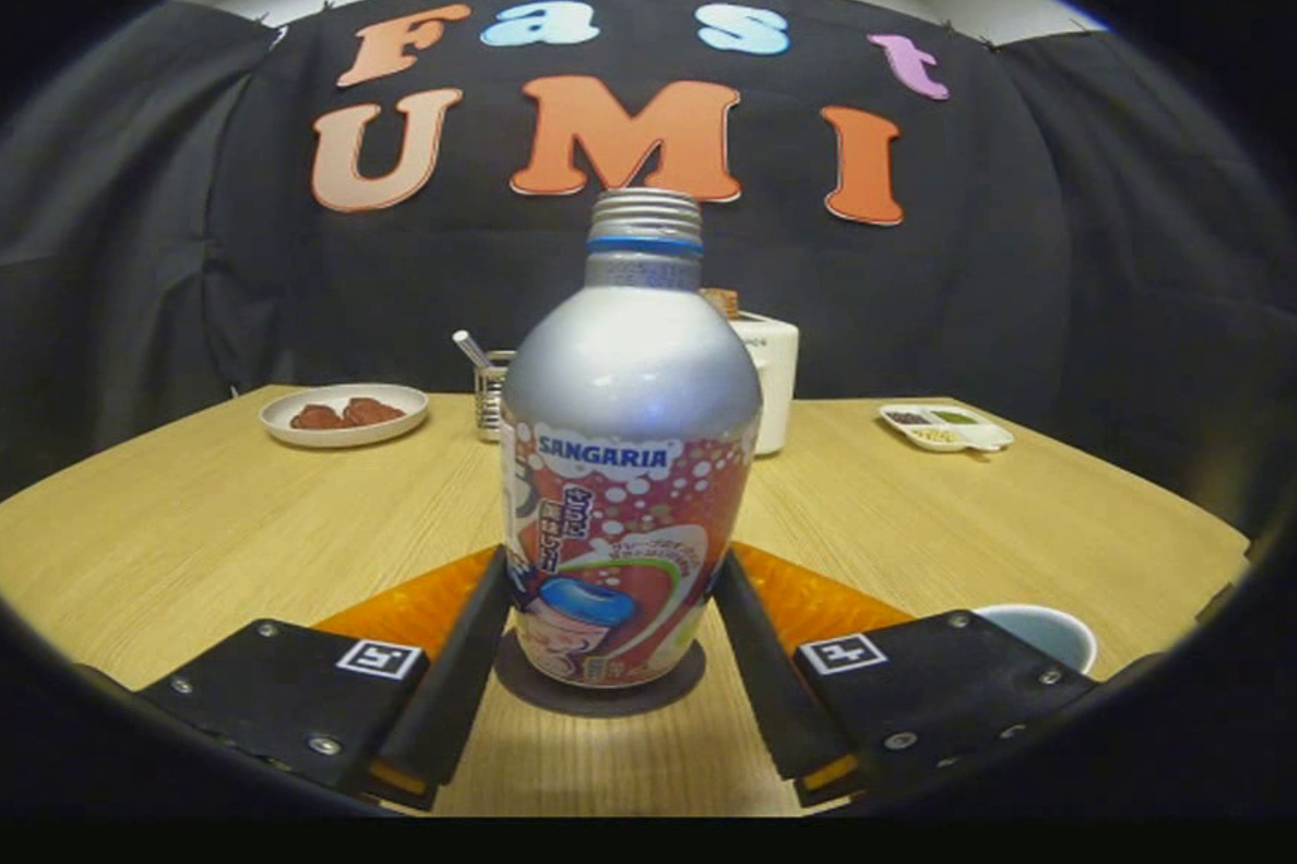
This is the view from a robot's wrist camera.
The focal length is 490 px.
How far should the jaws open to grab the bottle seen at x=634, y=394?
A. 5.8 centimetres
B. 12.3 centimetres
A.
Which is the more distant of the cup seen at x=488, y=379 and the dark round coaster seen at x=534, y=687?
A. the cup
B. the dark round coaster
A.
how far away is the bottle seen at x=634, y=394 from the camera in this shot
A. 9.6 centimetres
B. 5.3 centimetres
A.
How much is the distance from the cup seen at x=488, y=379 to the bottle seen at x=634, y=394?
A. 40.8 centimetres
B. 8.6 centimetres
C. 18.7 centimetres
A.
